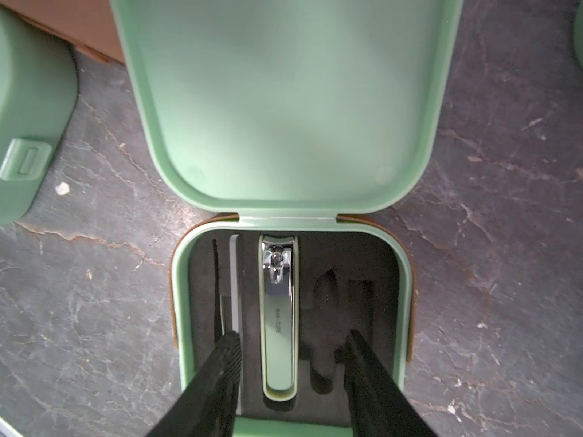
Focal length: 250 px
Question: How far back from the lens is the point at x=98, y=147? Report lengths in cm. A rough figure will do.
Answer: 12 centimeters.

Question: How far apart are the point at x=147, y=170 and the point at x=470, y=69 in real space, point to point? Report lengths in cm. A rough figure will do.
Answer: 16 centimeters.

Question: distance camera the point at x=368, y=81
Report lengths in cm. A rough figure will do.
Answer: 9 centimeters.

